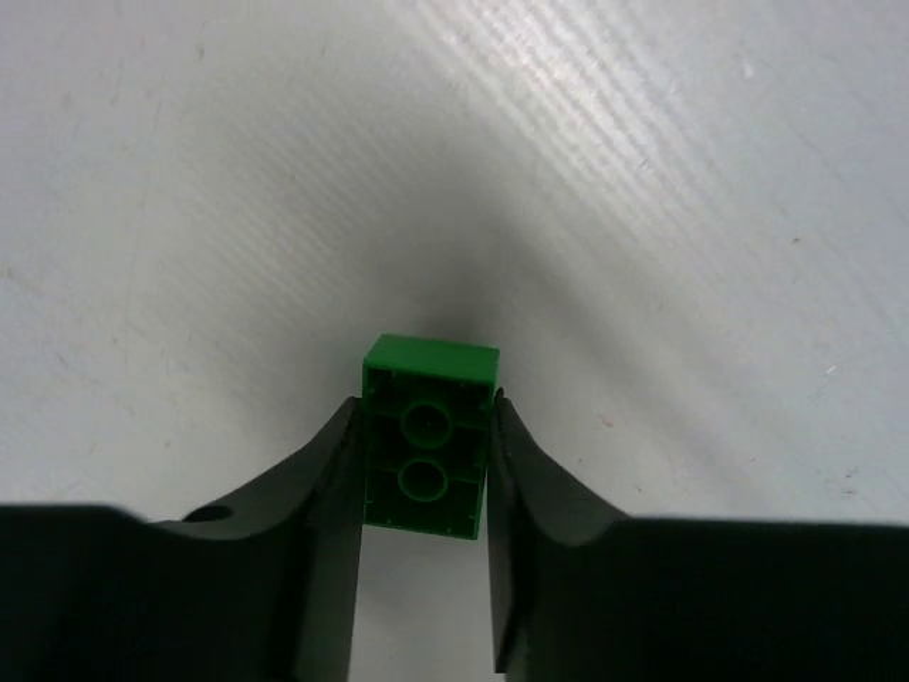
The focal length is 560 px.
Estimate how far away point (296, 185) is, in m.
0.143
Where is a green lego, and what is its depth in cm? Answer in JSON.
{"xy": [428, 390], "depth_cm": 13.8}
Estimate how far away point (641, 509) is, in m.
0.169
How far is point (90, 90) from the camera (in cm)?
13.8
